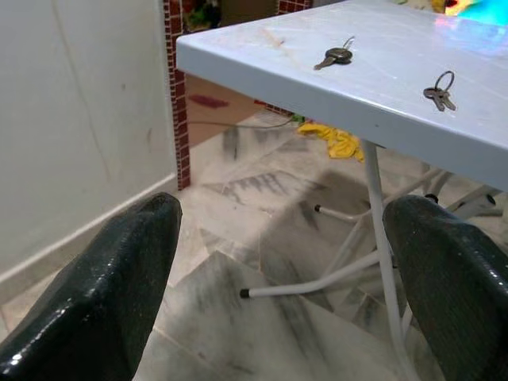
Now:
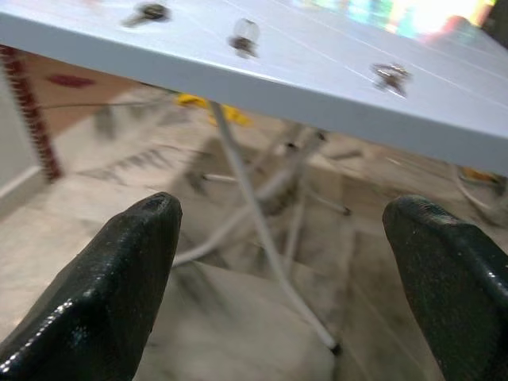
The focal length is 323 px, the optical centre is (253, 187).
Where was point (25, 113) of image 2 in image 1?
[174, 127]
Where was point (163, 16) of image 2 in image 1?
[345, 59]
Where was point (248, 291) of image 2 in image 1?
[350, 343]
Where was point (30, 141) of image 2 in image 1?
[174, 152]
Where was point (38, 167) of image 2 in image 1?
[175, 175]
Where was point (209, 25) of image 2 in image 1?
[392, 71]
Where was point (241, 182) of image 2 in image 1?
[375, 229]
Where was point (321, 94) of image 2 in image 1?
out of view
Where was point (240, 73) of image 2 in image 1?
[439, 127]
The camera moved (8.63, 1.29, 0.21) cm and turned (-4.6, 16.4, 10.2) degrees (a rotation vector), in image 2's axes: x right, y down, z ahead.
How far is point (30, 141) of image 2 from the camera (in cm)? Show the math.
Match in image 1: (174, 152)
Lens distortion: small
With the camera's turn undone = (174, 152) rotated by (4.6, -16.4, -10.2) degrees = (56, 145)
Disparity in x = 56 - 30 = 26 px
Pixels from centre = 56 - 253 = -197 px
Depth = (focal length * move right - pixels from centre * move ahead) / disparity = (323 * 8.63 - (-197) * 0.21) / 26 = (2787.49 - (-41.37)) / 26 = 2828.86 / 26 = 108.8 cm
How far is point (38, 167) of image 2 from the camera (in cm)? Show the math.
Match in image 1: (175, 175)
Lens distortion: small
With the camera's turn undone = (175, 175) rotated by (4.6, -16.4, -10.2) degrees = (63, 171)
Disparity in x = 63 - 38 = 25 px
Pixels from centre = 63 - 253 = -190 px
Depth = (focal length * move right - pixels from centre * move ahead) / disparity = (323 * 8.63 - (-190) * 0.21) / 25 = (2787.49 - (-39.9)) / 25 = 2827.39 / 25 = 113.1 cm
